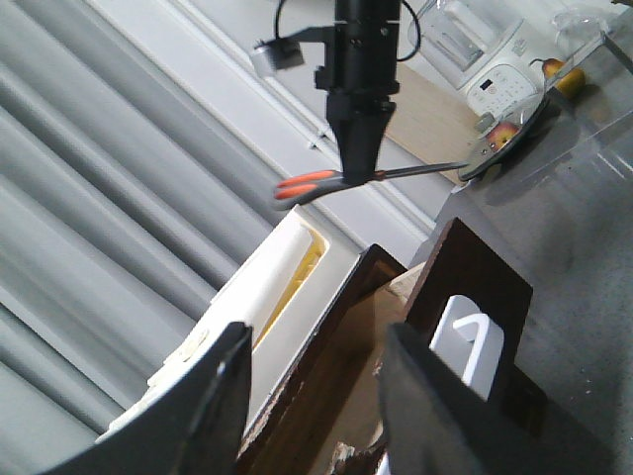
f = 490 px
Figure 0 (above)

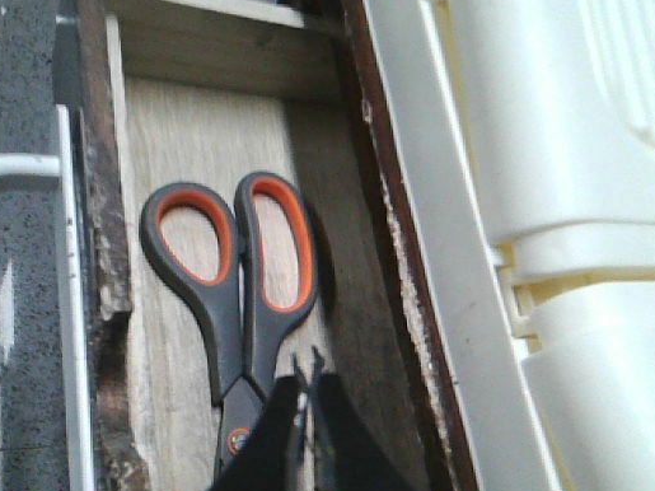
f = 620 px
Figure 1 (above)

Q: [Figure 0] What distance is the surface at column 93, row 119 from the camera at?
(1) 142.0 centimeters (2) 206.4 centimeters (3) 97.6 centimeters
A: (3)
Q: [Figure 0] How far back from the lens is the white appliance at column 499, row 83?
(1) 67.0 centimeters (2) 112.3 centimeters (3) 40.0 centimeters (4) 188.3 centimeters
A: (2)
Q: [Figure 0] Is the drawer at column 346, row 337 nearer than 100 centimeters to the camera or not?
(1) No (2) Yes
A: (2)
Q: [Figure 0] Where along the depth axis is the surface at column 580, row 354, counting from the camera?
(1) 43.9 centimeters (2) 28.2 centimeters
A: (1)
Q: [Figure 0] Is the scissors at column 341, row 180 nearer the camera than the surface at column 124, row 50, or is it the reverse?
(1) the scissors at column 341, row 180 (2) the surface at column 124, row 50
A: (1)
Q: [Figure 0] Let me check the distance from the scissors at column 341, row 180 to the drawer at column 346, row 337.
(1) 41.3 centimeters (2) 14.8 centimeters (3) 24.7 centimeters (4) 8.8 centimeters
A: (2)
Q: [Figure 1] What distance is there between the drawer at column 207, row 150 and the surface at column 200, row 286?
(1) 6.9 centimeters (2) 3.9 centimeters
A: (1)
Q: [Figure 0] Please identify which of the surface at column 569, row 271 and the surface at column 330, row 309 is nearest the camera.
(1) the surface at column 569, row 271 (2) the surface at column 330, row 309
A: (2)
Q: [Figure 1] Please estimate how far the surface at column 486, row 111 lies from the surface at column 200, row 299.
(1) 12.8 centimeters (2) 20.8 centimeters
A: (1)
